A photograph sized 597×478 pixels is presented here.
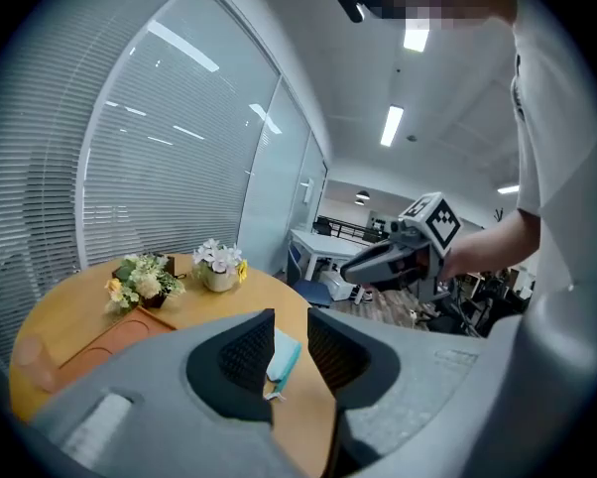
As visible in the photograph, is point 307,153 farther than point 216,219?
Yes

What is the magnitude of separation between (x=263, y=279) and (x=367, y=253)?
0.60 meters

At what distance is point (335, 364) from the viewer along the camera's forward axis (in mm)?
72

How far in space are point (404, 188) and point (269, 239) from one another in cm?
401.0

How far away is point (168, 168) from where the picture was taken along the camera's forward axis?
0.58 m

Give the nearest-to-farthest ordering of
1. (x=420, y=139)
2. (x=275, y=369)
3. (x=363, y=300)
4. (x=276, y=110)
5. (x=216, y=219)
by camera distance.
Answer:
1. (x=275, y=369)
2. (x=216, y=219)
3. (x=276, y=110)
4. (x=363, y=300)
5. (x=420, y=139)

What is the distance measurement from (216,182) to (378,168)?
14.401ft

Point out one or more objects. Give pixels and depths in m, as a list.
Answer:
- pouch [286,354]: 0.329 m

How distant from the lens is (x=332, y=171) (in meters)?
4.18

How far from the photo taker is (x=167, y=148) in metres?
0.54

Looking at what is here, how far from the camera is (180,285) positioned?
33.2 centimetres

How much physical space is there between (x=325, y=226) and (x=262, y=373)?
11.356ft

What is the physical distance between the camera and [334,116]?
2659 millimetres

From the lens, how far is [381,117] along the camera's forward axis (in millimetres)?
2373

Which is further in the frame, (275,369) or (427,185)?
(427,185)

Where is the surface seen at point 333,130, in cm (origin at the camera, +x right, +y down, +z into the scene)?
(90.8, -277.0, 326.3)

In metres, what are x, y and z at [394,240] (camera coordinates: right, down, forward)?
(0.163, 0.003, 0.231)

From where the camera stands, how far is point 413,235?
0.627 feet
